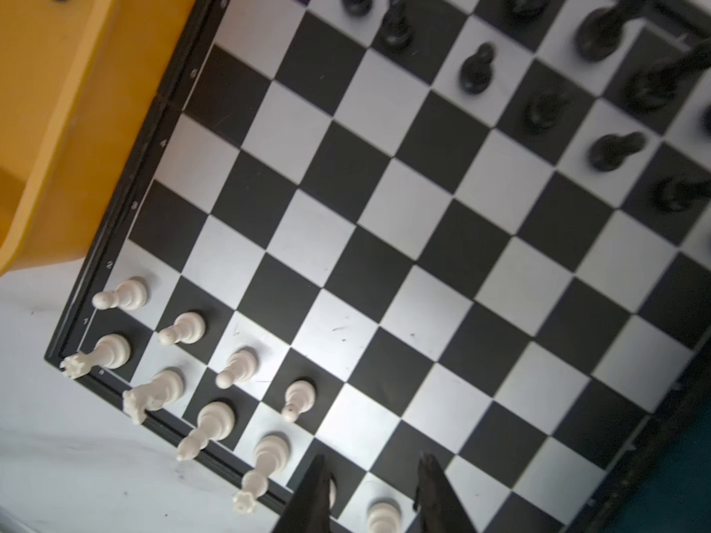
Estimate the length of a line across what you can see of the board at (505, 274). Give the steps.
Actual size ≈ 30.4 cm
Endpoints: (177, 61), (685, 391)
Apparent size = √((685 − 177)² + (391 − 61)²) = 606 px
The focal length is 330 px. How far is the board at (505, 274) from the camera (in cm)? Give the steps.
Depth = focal length × actual size ÷ apparent size = 330 × 30.4 ÷ 606 = 16.6 cm
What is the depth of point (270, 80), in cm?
17.0
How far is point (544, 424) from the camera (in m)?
0.178
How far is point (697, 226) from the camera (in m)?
0.162
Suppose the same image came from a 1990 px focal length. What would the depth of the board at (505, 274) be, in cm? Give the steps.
Depth = focal length × actual size ÷ apparent size = 1990 × 30.4 ÷ 606 = 99.8 cm
